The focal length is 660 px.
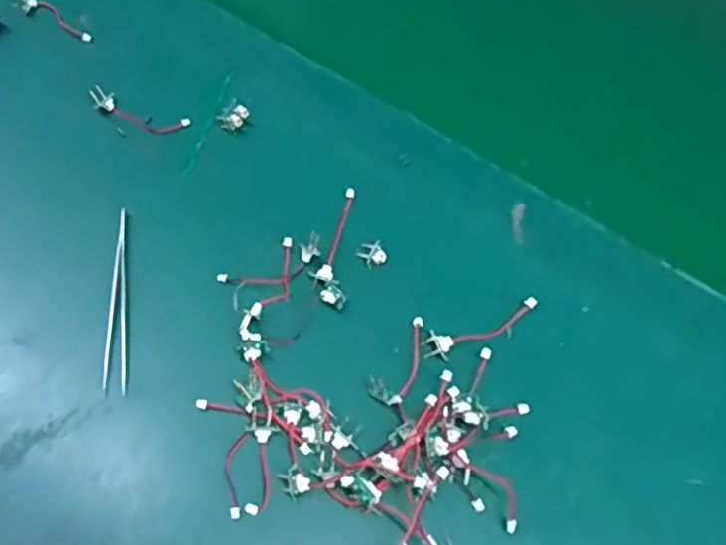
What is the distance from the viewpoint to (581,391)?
0.365m

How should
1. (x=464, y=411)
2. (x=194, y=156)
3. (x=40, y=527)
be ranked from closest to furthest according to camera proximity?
(x=40, y=527)
(x=464, y=411)
(x=194, y=156)

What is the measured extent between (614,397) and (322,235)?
16.7 centimetres

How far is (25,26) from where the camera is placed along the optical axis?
1.317ft

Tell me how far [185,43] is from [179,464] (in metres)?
0.266

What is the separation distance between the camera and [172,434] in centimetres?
30.9

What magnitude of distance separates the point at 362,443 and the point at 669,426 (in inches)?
6.23

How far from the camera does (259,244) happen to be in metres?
0.360

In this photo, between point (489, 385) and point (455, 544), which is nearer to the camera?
point (455, 544)

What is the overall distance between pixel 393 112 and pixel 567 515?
0.242 meters

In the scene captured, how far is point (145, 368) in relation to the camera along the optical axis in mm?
317

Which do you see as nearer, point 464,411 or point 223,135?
point 464,411

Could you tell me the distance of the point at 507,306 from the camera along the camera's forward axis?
37.6 cm

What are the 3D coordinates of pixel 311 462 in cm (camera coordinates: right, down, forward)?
(-2.6, 8.9, 31.4)

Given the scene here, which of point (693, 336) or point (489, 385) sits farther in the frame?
point (693, 336)

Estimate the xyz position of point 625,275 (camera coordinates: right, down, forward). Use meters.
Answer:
(0.136, 0.001, 0.399)

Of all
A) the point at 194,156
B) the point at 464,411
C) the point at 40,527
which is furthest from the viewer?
the point at 194,156

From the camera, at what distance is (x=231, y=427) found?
0.314 m

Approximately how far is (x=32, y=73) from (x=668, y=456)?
0.417m

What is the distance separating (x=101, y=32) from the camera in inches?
16.13

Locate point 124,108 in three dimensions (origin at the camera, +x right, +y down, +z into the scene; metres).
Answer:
(-0.147, -0.102, 0.386)

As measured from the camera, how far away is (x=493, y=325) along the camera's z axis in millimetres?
369

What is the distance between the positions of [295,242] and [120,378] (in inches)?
4.67
